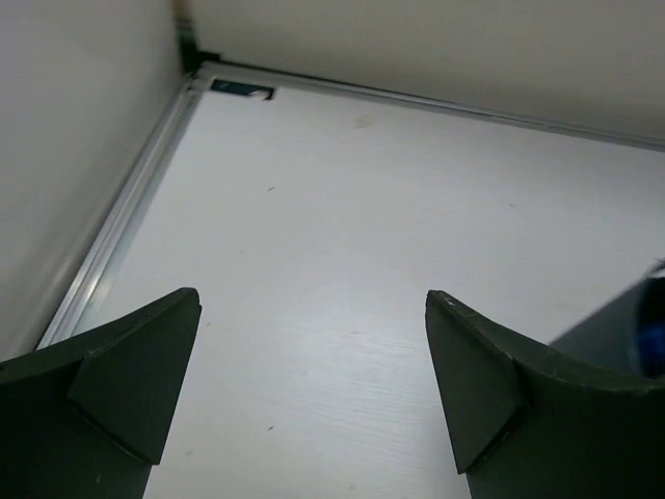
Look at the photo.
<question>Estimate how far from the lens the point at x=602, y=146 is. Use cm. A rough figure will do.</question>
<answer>66 centimeters</answer>
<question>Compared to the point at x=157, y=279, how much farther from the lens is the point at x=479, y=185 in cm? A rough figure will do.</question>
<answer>10 centimeters</answer>
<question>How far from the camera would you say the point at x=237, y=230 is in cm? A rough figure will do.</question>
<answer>55 centimeters</answer>
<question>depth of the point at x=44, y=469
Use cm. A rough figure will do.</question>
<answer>7 centimeters</answer>
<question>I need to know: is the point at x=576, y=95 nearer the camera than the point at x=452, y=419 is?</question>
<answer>no</answer>
